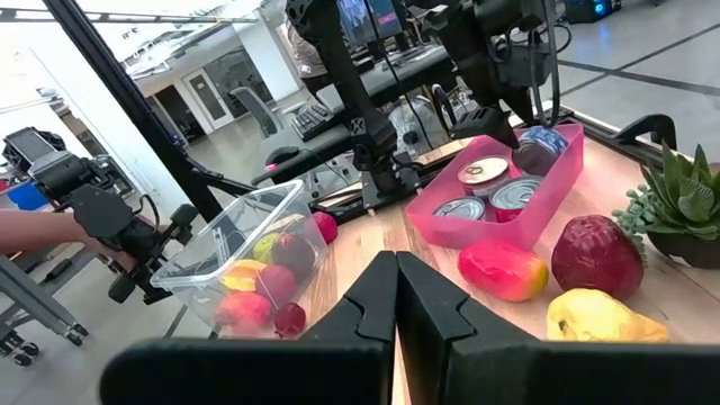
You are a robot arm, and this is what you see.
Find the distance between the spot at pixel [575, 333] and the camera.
Looks like 0.302m.

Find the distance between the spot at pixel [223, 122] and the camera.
Looks like 5.380m.

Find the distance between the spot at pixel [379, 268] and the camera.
Looks like 0.091m.

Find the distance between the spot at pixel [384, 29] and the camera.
Looks like 1.027m.

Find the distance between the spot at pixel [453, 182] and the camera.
Looks like 0.633m.

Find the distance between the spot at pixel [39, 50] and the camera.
Looks like 3.291m.

